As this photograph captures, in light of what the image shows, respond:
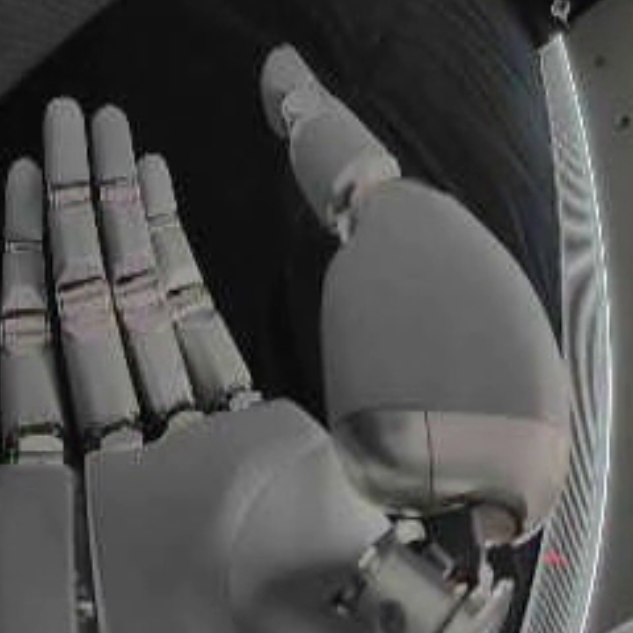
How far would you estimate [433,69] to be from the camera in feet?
4.085

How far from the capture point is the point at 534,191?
5.692 feet

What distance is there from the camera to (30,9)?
0.162m

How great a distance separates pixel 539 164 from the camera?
1.868m

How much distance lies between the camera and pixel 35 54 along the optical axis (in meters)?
0.201

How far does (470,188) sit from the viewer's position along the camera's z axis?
1278 millimetres
